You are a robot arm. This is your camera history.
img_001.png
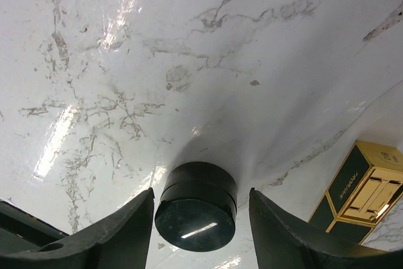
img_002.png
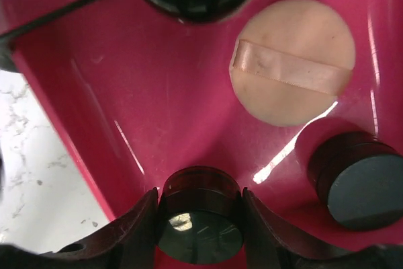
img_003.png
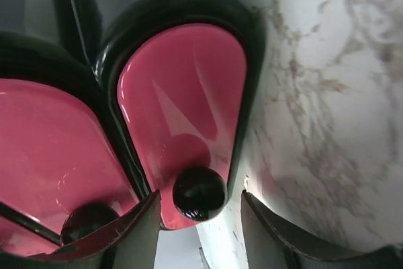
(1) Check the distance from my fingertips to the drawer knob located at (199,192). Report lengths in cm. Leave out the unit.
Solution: 1.4
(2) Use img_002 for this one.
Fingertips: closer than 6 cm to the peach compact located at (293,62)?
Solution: No.
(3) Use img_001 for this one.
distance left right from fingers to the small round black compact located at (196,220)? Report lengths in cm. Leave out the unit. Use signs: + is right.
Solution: -0.3
